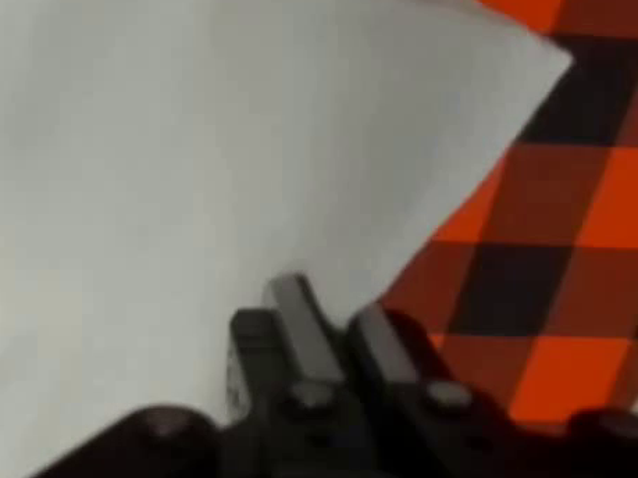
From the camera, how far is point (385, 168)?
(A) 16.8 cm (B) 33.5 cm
(A)

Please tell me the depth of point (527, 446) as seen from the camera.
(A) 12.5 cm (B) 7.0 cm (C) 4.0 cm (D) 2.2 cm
(A)

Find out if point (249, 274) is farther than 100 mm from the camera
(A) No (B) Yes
(B)

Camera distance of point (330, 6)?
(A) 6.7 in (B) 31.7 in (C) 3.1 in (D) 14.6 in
(A)

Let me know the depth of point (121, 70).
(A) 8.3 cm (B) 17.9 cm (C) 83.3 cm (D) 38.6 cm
(B)

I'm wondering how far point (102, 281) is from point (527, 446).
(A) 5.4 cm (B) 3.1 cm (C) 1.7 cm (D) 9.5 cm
(D)

